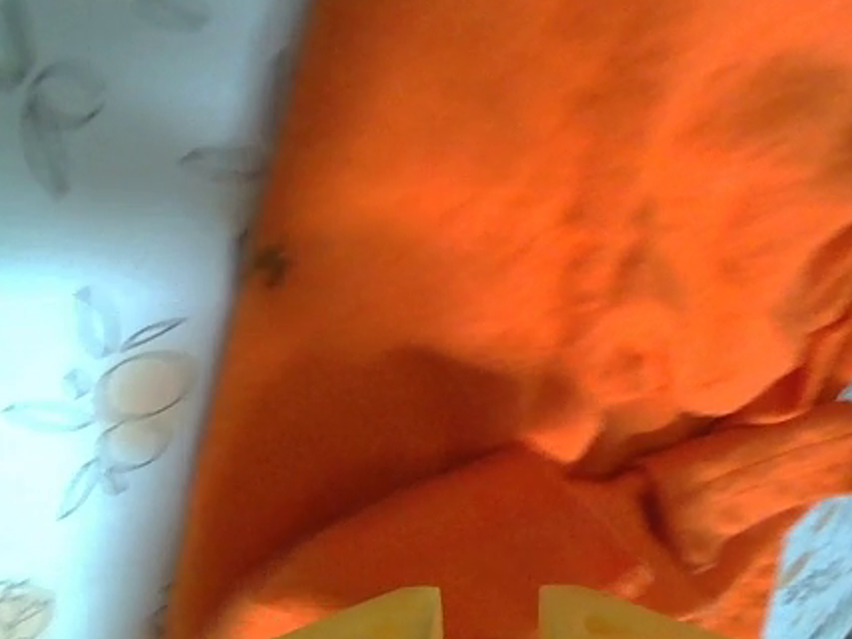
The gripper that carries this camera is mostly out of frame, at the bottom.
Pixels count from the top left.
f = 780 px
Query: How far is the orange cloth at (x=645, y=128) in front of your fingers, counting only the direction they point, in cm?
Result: about 6.7 centimetres
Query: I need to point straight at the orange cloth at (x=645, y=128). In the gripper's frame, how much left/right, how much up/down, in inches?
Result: right 1.1 inches, up 1.8 inches
